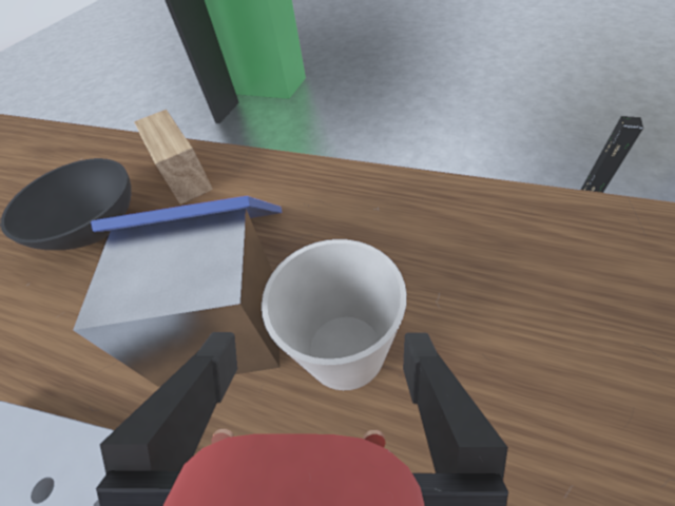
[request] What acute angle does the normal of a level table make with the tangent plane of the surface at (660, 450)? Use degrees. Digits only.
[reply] 90
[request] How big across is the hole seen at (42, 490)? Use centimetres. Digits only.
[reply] 1.3
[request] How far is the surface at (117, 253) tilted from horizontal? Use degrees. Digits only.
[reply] 0
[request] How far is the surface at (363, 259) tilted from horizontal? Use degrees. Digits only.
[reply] 81
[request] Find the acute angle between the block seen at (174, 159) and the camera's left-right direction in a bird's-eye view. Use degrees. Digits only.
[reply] 57
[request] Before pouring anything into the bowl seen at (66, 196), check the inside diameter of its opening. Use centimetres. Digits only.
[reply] 10.7
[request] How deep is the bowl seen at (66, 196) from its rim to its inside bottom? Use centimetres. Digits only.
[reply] 4.1
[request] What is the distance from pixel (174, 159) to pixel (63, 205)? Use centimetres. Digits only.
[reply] 13.6
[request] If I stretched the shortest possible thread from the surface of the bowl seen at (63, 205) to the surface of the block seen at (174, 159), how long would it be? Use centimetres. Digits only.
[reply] 2.8
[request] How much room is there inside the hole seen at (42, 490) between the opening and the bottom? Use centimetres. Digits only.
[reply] 1.3
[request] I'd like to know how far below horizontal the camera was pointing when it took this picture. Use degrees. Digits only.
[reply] 51
